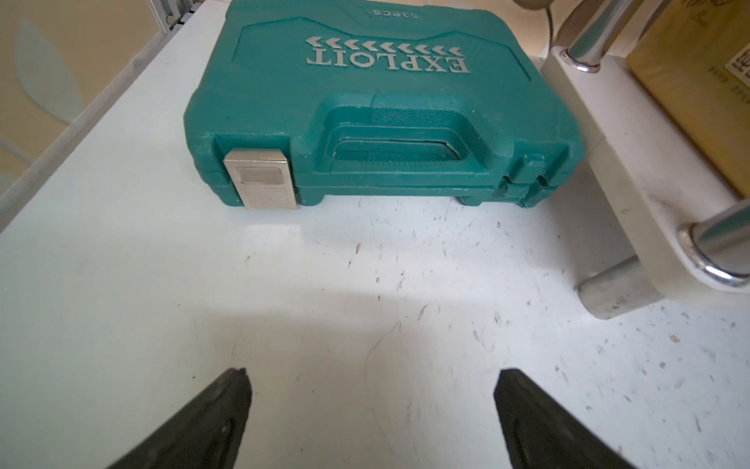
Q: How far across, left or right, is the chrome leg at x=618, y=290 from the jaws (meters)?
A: right by 0.141
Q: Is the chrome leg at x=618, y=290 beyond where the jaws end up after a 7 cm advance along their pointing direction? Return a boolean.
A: False
